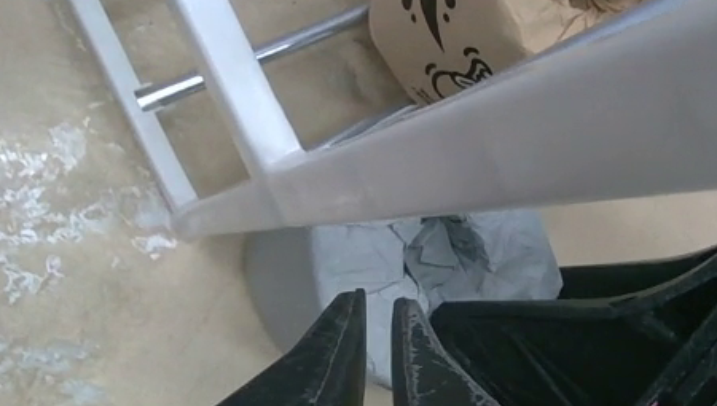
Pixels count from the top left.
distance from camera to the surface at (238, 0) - 36.0 centimeters
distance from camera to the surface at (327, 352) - 10.4 centimeters
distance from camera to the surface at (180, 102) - 34.7 centimeters
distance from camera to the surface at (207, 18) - 16.1 centimeters
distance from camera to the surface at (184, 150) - 34.8 centimeters
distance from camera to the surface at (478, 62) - 28.1 centimeters
